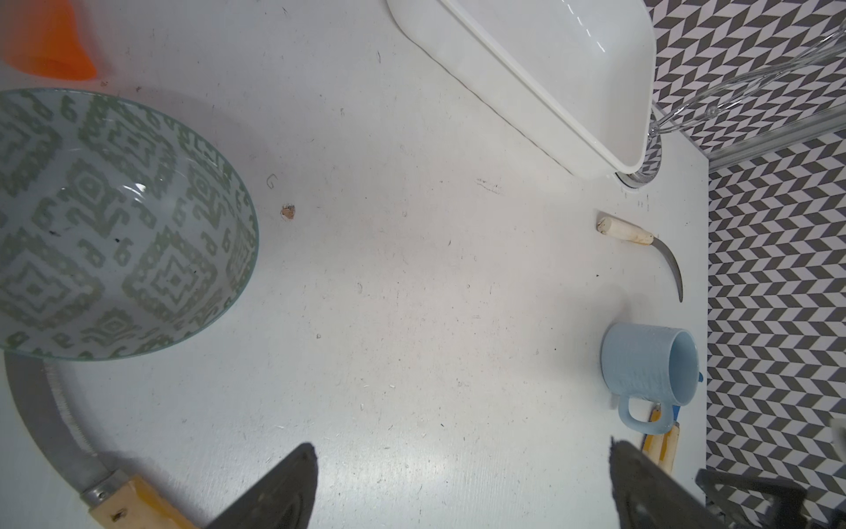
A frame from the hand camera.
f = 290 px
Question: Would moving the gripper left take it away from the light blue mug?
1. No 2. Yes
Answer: 2.

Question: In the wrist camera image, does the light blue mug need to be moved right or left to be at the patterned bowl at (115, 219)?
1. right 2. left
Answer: 2.

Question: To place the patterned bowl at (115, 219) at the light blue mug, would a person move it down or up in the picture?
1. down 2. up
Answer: 1.

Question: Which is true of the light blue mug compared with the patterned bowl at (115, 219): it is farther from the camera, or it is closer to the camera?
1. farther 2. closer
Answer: 1.

